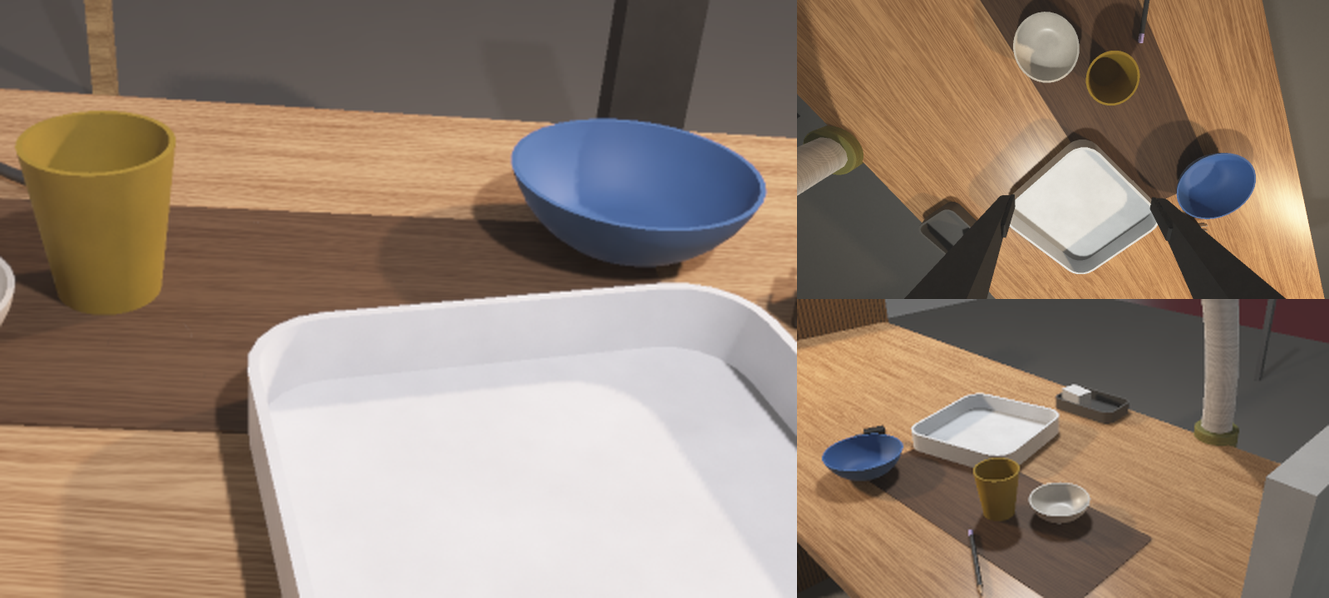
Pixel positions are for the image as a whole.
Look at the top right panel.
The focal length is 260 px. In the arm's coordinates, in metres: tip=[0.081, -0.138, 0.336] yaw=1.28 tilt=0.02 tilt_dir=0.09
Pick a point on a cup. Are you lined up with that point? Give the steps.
Cup: pixel (1113, 77)
Going straight down, the gripper lands at: (1067, 80)
Gap right in the picture ≈ 0.075 m
Gap up in the picture ≈ 0.007 m
Picture right, in the arm's axes = (cos(yaw), sin(yaw)) = (cos(1.28), sin(1.28)) = (0.287, 0.958)
Picture up, in the arm's axes = (-sin(yaw), cos(yaw)) = (-0.958, 0.287)
Move = gap right * picture right + gap up * picture up = 0.075 * (0.287, 0.958) + 0.007 * (-0.958, 0.287) = (0.015, 0.074) m
Target = tip + move = (0.081, -0.138) + (0.015, 0.074) = (0.096, -0.064) m
Length of the move = sqrt(0.015^2 + 0.074^2) = 0.076 m
Lined up (within 0.02 m)? 0.076 >= 0.02, so no
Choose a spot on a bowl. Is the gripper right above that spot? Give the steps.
Bowl: pixel (1045, 46)
Going straight down, the gripper lands at: (1067, 80)
Gap right in the picture ≈ -0.036 m
Gap up in the picture ≈ 0.051 m
Picture right, in the arm's axes = (cos(yaw), sin(yaw)) = (cos(1.28), sin(1.28)) = (0.287, 0.958)
Picture up, in the arm's axes = (-sin(yaw), cos(yaw)) = (-0.958, 0.287)
Move = gap right * picture right + gap up * picture up = -0.036 * (0.287, 0.958) + 0.051 * (-0.958, 0.287) = (-0.059, -0.020) m
Target = tip + move = (0.081, -0.138) + (-0.059, -0.020) = (0.022, -0.158) m
Length of the move = sqrt((-0.059)^2 + (-0.020)^2) = 0.062 m
Lined up (within 0.02 m)? 0.062 >= 0.02, so no
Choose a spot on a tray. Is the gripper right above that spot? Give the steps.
Tray: pixel (1081, 209)
Going straight down, the gripper lands at: (1067, 80)
Gap right in the picture ≈ 0.037 m
Gap up in the picture ≈ -0.258 m
Picture right, in the arm's axes = (cos(yaw), sin(yaw)) = (cos(1.28), sin(1.28)) = (0.287, 0.958)
Picture up, in the arm's axes = (-sin(yaw), cos(yaw)) = (-0.958, 0.287)
Move = gap right * picture right + gap up * picture up = 0.037 * (0.287, 0.958) + (-0.258) * (-0.958, 0.287) = (0.258, -0.039) m
Target = tip + move = (0.081, -0.138) + (0.258, -0.039) = (0.339, -0.177) m
Length of the move = sqrt(0.258^2 + (-0.039)^2) = 0.261 m
Lined up (within 0.02 m)? 0.261 >= 0.02, so no
